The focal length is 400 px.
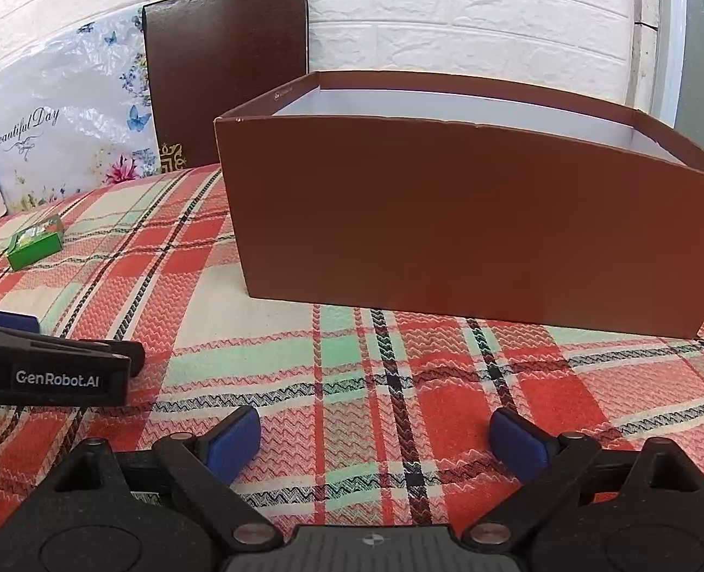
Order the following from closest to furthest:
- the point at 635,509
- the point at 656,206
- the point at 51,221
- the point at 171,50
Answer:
the point at 635,509, the point at 656,206, the point at 51,221, the point at 171,50

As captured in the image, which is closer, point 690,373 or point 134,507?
point 134,507

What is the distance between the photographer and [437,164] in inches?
6.28

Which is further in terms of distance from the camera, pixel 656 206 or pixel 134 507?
pixel 656 206

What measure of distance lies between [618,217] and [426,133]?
96 millimetres

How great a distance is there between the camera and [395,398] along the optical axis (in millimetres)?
159

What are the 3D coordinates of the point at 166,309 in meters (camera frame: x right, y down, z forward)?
(-0.111, 0.013, 0.223)

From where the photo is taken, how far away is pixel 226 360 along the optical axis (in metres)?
0.184

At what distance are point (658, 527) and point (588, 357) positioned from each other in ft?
0.488

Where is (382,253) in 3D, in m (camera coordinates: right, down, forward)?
(0.015, -0.016, 0.194)

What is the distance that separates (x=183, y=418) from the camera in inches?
6.04

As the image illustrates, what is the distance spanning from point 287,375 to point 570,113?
30.1cm

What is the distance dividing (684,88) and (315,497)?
0.745 meters

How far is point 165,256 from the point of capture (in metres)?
0.281

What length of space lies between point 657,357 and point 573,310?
5.7cm

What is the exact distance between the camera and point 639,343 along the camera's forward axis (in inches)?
7.14

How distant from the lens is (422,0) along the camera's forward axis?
0.414 metres

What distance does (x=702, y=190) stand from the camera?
5.22 inches

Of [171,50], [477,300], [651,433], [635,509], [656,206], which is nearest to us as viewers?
[635,509]

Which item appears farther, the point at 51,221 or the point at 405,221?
the point at 51,221

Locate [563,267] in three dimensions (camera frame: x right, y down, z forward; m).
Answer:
(0.102, -0.010, 0.177)

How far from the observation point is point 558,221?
6.41 inches

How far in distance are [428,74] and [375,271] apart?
0.644 feet
